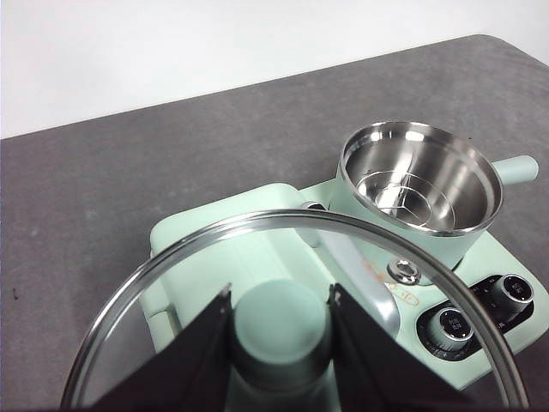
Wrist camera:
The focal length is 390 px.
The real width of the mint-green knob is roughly 0.026 m.
